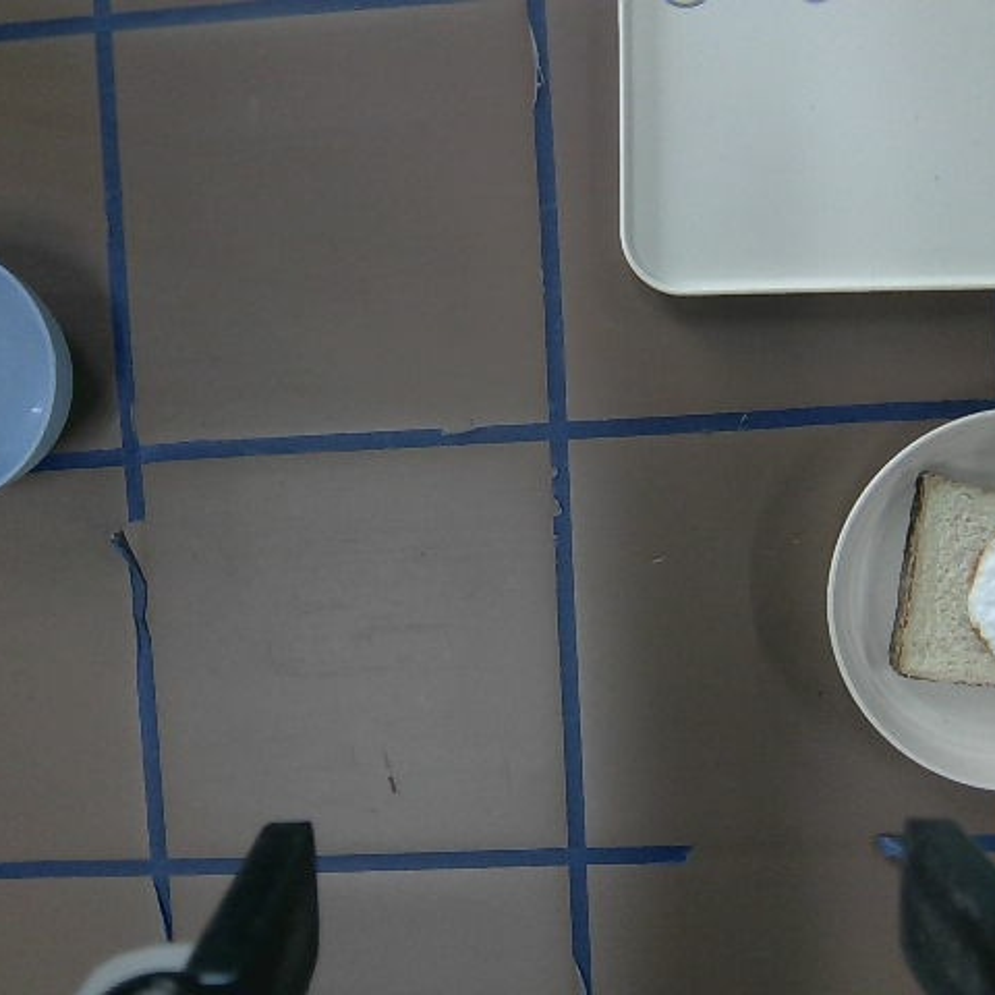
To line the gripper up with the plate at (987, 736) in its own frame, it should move 23.5 cm right and 10.6 cm down.
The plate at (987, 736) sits 42.9 cm from the gripper's fingertips.
